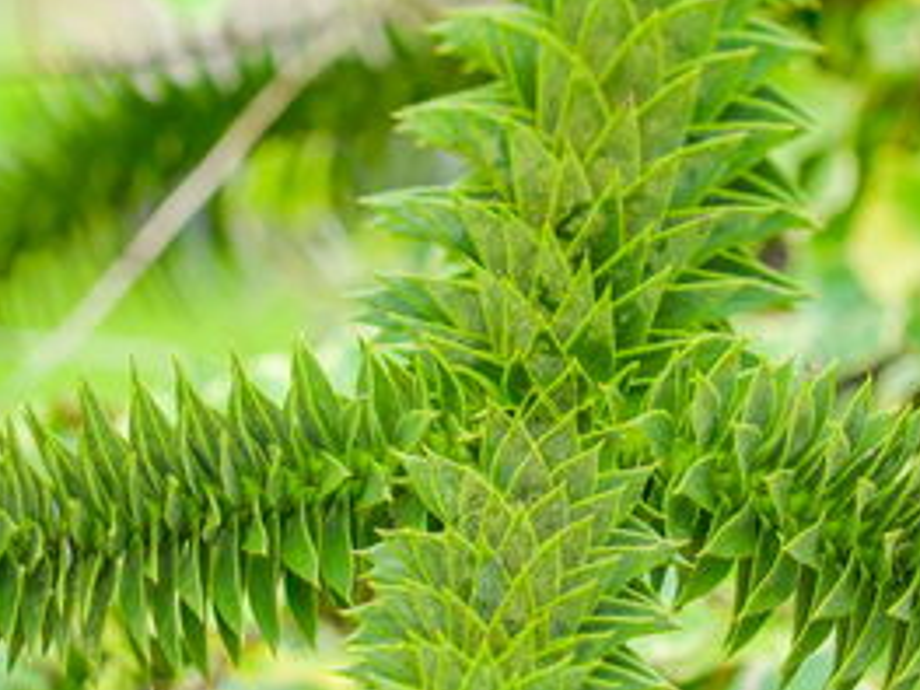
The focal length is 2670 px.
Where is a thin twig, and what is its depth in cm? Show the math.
Location: (190, 197)
Opposite edges: (33, 373), (344, 26)
Span in pixels = √((344 - 33)² + (373 - 26)²) = 466 px
Actual span ≈ 15.7 cm
Depth = focal length × actual span / span in pixels = 2670 × 15.7 / 466 = 90.0 cm
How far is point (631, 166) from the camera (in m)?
0.66
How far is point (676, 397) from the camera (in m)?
0.64
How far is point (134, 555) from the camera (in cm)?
62.0
